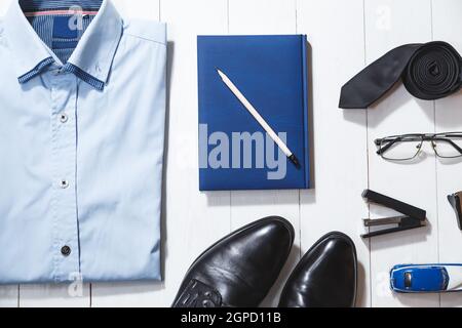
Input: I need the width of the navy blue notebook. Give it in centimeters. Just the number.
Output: 14.6
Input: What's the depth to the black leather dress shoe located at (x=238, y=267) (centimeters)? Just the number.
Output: 84.9
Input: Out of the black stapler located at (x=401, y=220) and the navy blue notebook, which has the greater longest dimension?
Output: navy blue notebook
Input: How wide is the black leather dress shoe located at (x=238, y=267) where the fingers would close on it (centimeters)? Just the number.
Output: 10.0
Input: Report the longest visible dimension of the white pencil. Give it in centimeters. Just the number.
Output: 17.5
